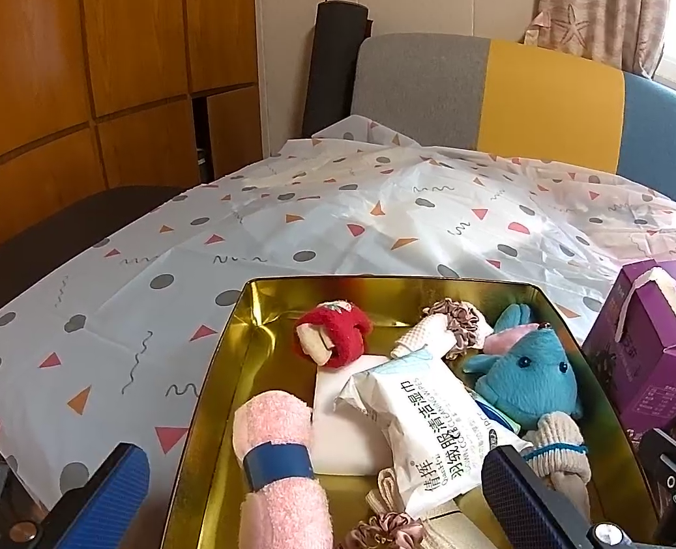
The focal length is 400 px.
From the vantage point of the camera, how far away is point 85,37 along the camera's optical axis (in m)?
0.739

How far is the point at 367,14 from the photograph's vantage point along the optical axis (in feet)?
3.729

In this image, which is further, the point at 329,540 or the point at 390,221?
the point at 390,221

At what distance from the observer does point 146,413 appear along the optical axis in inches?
11.01

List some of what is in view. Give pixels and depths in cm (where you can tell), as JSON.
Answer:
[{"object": "red plush toy", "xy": [334, 333], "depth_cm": 27.5}, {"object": "blue plush animal", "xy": [527, 378], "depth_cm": 24.3}, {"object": "blue band", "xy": [278, 465]}, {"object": "shallow gold metal tray", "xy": [214, 394], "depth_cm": 25.2}]

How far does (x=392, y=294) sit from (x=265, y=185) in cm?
47.9

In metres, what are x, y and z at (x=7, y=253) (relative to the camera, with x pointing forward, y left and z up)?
(0.575, 0.627, 0.067)

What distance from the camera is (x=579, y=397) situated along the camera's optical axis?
260 millimetres

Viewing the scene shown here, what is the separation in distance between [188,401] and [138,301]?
0.184 m

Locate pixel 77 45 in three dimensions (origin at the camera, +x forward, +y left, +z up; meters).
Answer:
(0.728, 0.628, 0.607)

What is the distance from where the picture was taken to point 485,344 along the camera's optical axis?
1.066 ft

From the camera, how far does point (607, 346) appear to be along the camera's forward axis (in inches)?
10.15

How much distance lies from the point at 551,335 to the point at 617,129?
0.887 m

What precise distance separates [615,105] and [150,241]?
3.604 ft

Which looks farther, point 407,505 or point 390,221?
point 390,221

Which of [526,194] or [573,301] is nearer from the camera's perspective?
[573,301]

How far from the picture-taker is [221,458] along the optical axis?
0.244 m

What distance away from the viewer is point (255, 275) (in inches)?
18.27
